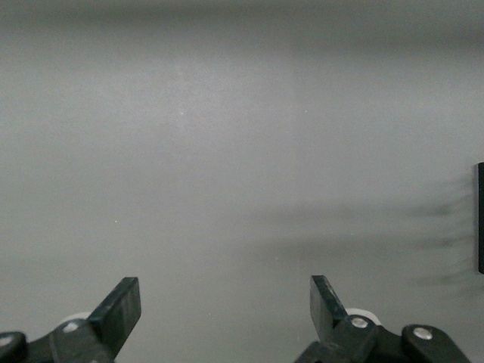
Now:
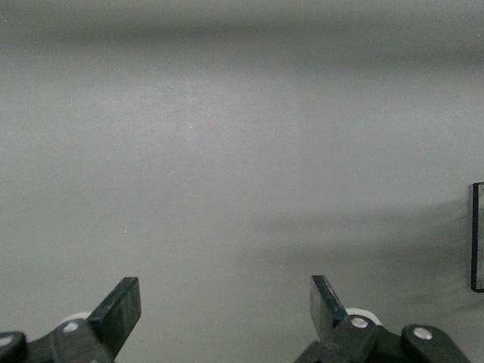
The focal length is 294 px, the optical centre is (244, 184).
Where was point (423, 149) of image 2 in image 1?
[423, 135]
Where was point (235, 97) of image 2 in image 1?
[228, 81]
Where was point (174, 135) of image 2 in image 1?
[164, 121]
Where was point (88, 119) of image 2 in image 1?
[75, 105]
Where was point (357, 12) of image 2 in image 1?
out of view
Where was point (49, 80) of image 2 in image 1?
[33, 63]
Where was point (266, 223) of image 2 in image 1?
[260, 212]
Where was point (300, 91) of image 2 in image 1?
[296, 74]
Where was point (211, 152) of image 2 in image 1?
[203, 138]
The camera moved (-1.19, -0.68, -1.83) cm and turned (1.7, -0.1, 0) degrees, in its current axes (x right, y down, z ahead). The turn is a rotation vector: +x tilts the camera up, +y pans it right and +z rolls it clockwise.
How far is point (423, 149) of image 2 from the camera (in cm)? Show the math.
In image 1: (423, 135)
Lens distortion: small
Corrected for the turn = (423, 135) rotated by (-1.7, 0.1, 0) degrees = (423, 144)
Shift in y = 144 - 149 = -5 px, too small to triangulate
Depth: about 57.1 cm
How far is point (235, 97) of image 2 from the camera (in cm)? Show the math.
In image 1: (228, 81)
Lens distortion: small
Corrected for the turn = (228, 81) rotated by (-1.7, 0.1, 0) degrees = (229, 91)
Shift in x = 229 - 235 = -6 px, too small to triangulate
Depth: about 56.4 cm
